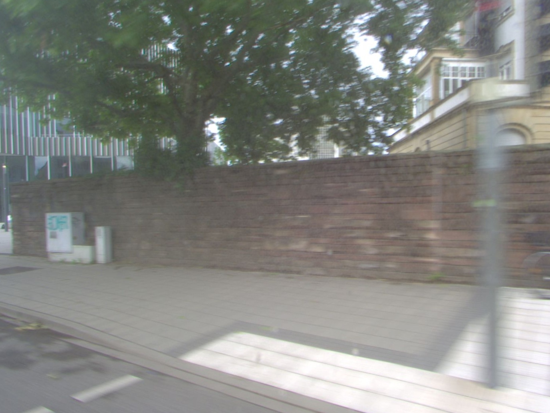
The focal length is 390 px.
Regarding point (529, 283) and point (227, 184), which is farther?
point (227, 184)

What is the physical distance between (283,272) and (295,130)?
493 cm

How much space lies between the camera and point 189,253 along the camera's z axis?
9.79 meters

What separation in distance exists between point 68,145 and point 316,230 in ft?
169

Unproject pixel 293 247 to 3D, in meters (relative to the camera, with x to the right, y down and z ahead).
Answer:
(0.40, 0.84, 8.27)

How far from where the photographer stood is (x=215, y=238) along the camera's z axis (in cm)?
940

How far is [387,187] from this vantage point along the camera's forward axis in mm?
7204

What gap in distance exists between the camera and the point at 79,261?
37.2 ft

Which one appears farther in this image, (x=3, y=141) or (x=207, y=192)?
(x=3, y=141)

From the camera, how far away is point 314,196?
26.3 feet

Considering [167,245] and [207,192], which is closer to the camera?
[207,192]

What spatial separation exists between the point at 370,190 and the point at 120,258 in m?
7.37

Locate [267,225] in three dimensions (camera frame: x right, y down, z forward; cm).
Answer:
(-16, 39, 859)

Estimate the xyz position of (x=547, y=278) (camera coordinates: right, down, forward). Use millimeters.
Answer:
(4265, 1078, 5719)

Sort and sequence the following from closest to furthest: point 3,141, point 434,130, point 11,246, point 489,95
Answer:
point 489,95, point 11,246, point 434,130, point 3,141

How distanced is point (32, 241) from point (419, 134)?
20998 millimetres

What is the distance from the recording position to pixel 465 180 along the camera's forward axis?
6.46 metres

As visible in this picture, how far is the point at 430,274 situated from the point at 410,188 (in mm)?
1534

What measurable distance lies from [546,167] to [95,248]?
1072 centimetres

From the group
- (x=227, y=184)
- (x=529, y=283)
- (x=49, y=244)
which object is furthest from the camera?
(x=49, y=244)

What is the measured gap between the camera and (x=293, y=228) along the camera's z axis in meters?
8.29

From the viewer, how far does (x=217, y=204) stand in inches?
367

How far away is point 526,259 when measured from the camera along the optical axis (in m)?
5.41
